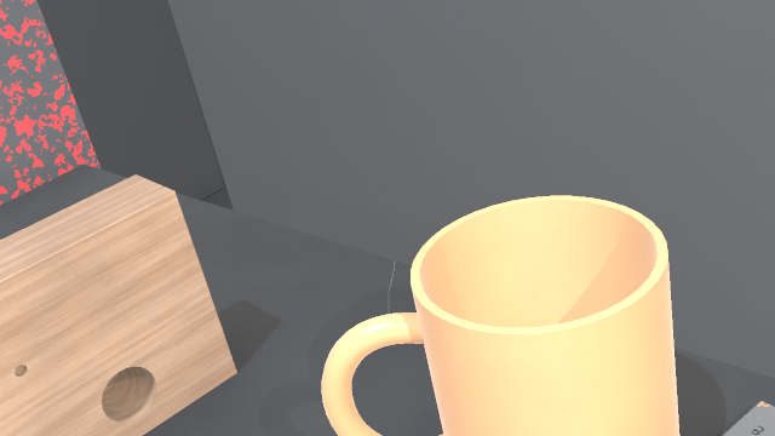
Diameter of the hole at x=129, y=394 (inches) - 1.0 inches
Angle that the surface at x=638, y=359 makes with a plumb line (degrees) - 0 deg
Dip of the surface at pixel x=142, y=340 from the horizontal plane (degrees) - 90 deg
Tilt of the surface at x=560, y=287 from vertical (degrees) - 0 deg
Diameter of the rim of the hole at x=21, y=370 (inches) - 0.2 inches
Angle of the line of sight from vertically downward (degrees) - 62 deg
